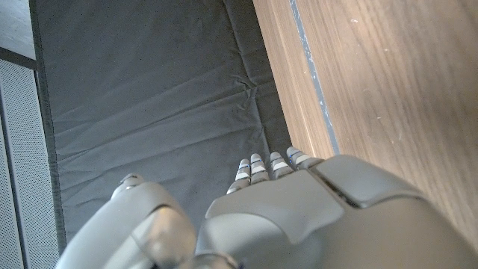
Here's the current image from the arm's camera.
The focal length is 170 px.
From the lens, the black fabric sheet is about 568 millimetres away.
